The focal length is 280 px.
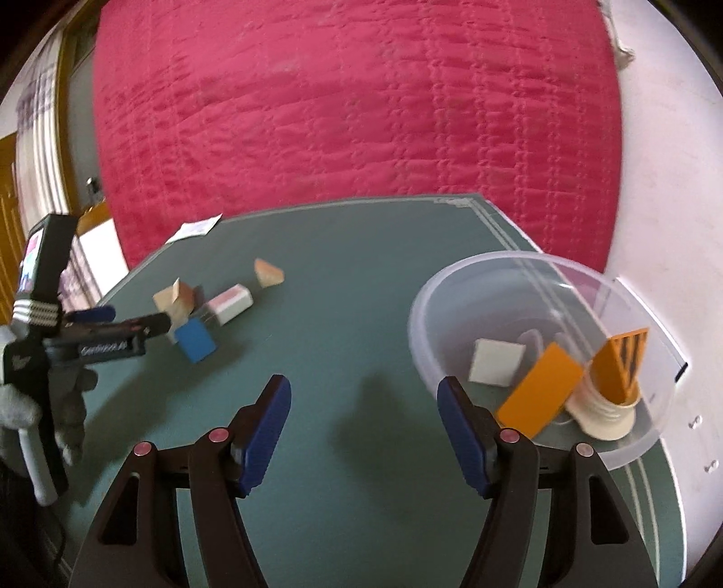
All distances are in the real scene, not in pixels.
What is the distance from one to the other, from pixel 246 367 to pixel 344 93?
598 mm

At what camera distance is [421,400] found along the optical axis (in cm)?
17.4

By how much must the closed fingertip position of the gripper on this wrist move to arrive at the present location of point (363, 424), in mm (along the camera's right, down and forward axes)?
(0, 37, 36)

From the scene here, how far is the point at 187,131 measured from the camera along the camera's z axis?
54.1cm

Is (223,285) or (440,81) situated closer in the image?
(223,285)

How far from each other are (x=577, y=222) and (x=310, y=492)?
2.764 ft

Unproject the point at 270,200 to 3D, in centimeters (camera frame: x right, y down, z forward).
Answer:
(-23.0, -26.9, 64.3)

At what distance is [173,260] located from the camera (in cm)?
46.2

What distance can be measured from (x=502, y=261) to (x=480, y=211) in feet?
0.871

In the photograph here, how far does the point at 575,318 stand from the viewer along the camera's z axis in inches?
8.34

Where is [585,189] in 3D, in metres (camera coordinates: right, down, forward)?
(0.607, -0.318, 0.527)

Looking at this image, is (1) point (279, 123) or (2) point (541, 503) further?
(1) point (279, 123)

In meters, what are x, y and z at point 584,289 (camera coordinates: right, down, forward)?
(0.230, -0.018, 0.222)

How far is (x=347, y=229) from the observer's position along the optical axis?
440 mm

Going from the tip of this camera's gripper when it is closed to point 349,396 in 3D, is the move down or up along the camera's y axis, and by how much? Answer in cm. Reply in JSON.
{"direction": "down", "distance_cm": 2.5}

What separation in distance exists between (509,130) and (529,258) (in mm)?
476

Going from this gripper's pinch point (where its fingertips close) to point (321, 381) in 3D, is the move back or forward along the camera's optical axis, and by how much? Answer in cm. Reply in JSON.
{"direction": "forward", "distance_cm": 6.9}

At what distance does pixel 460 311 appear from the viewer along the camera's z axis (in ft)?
0.769

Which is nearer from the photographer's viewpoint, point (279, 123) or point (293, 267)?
point (293, 267)

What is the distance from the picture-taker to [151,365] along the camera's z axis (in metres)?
0.225

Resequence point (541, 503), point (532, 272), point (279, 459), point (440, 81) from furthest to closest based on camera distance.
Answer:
point (440, 81), point (532, 272), point (279, 459), point (541, 503)

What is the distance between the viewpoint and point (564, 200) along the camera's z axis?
1.825ft

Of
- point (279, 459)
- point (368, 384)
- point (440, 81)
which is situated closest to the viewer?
point (279, 459)

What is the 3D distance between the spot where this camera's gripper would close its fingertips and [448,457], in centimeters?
7.0

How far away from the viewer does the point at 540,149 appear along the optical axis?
1.648 feet

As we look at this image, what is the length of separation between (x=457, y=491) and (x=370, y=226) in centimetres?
39.6

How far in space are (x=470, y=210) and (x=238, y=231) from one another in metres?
0.462
